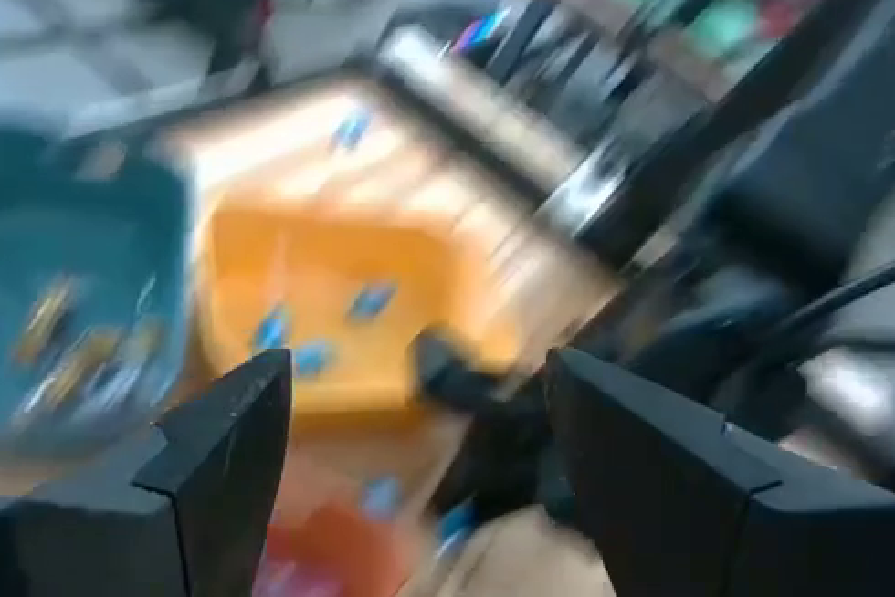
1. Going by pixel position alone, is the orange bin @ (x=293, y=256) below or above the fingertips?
above
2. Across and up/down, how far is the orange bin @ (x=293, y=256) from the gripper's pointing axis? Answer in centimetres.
7.1 centimetres to the left, 8.5 centimetres down
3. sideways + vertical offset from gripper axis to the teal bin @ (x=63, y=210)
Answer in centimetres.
23.3 centimetres to the left, 4.6 centimetres down
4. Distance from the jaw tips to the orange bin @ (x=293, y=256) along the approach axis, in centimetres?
32.7 centimetres
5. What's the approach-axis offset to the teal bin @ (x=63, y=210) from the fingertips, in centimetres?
31.5 centimetres
